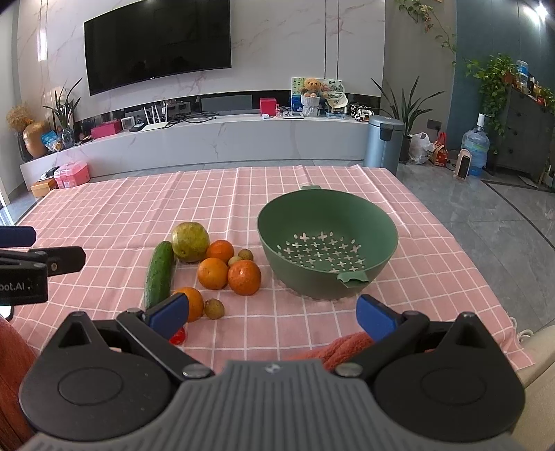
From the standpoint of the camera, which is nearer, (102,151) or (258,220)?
(258,220)

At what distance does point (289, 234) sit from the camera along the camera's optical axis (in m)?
0.43

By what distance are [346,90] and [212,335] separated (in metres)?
2.05

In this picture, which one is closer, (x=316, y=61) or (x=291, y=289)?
(x=291, y=289)

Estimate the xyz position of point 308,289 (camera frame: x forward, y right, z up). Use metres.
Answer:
(0.307, 0.042, -0.066)

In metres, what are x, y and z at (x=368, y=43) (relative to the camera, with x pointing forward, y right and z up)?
(1.528, 0.738, 1.486)

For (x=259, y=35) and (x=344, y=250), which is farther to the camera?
(x=259, y=35)

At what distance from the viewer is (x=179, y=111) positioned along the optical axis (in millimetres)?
1800

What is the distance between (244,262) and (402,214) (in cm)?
37.4

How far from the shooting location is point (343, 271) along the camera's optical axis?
0.39 m

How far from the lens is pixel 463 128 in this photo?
1894 mm

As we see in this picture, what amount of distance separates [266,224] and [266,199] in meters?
0.19

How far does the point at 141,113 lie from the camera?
178.5cm

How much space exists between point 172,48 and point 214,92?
0.50 metres

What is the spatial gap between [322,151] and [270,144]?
0.39m

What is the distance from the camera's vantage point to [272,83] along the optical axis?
1.75 meters

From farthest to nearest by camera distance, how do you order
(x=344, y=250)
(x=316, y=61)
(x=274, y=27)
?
1. (x=316, y=61)
2. (x=274, y=27)
3. (x=344, y=250)

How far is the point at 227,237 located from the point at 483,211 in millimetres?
1714

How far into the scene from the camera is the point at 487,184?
1676 millimetres

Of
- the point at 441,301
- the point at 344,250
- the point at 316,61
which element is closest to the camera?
the point at 441,301

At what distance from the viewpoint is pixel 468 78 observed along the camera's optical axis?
61.98 inches

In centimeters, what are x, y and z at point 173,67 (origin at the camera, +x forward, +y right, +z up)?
(151.8, -73.6, 122.3)

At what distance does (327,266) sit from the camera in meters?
0.40
